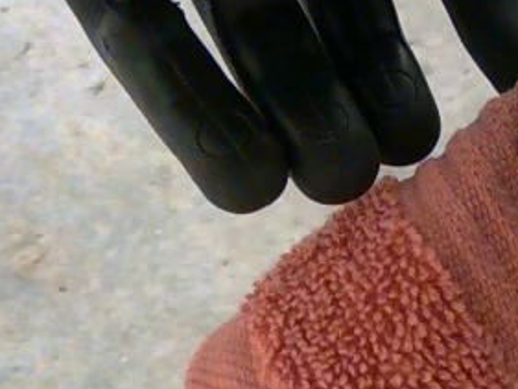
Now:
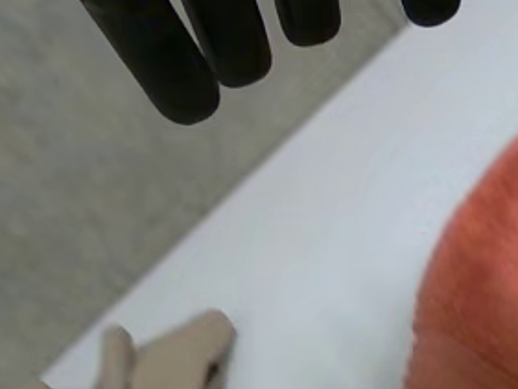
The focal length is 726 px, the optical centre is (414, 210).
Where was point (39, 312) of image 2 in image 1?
out of view
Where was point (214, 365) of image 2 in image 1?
out of view
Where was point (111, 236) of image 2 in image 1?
out of view
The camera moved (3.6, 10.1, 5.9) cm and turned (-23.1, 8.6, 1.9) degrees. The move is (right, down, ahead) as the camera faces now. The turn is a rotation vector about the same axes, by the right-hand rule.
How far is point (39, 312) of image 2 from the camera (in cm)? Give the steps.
In image 1: out of view, so can't triangulate
Depth ≈ 57.1 cm
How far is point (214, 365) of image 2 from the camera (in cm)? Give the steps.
In image 1: out of view, so can't triangulate
Depth ≈ 39.0 cm
